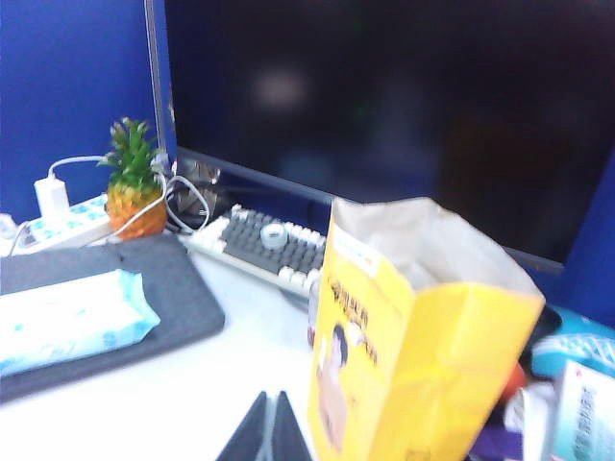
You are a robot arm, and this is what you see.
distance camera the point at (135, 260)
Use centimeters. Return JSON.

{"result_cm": 73.9}

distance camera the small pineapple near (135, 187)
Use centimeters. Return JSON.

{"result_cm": 77.2}

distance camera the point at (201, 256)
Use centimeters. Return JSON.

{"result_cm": 81.2}

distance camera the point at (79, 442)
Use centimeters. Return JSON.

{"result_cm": 47.3}

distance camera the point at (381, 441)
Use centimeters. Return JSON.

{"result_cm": 34.2}

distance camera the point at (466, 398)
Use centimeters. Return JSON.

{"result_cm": 34.0}

